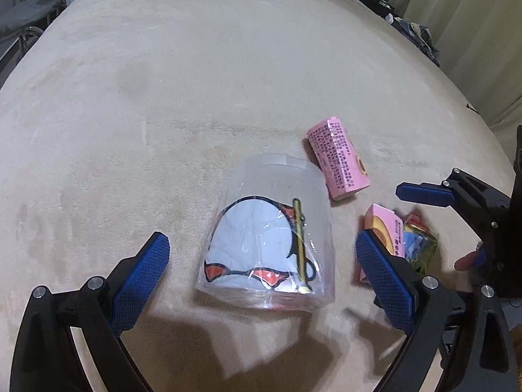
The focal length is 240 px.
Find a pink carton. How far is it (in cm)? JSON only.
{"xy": [344, 172], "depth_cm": 17.4}
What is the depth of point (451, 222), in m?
0.234
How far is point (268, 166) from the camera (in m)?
0.117
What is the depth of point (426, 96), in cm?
43.5
